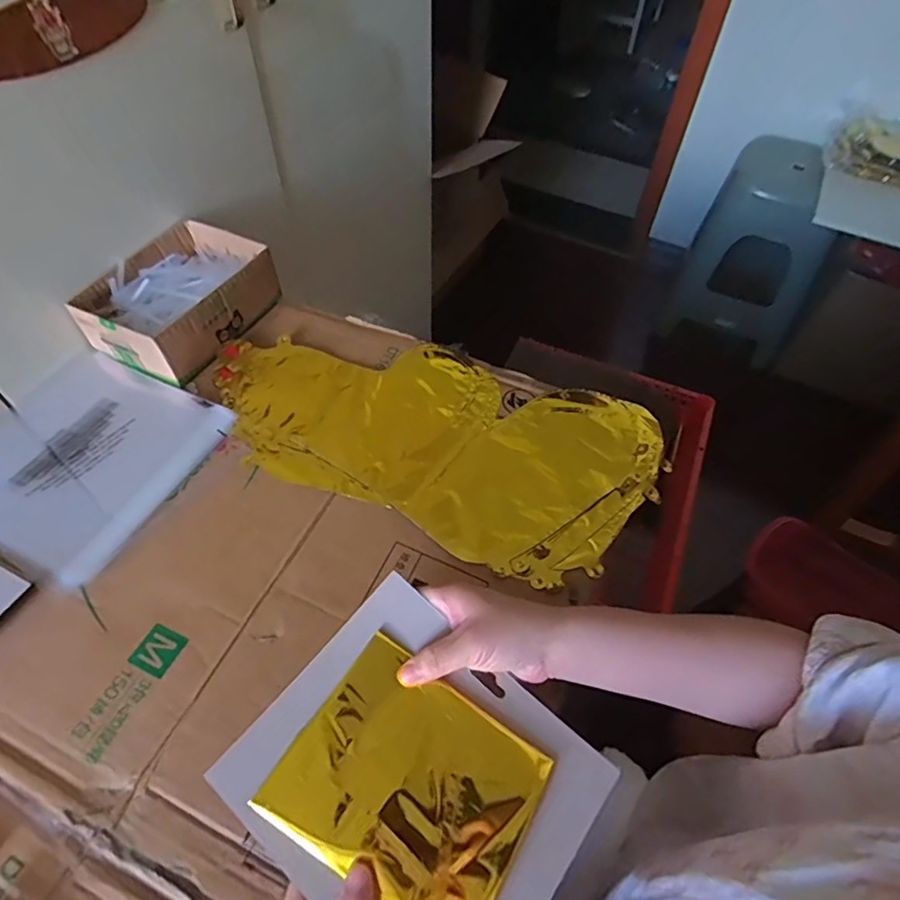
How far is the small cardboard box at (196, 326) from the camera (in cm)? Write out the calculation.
Endpoints: (114, 358), (262, 243)
True size ~ 21.2 cm
Size in the image = sqrt((262 - 114)**2 + (358 - 243)**2) = 187 px
Focal length ~ 550 px
Distance from the camera = focal length * true size / size in the image = 550 * 21.2 / 187 = 62.4 cm
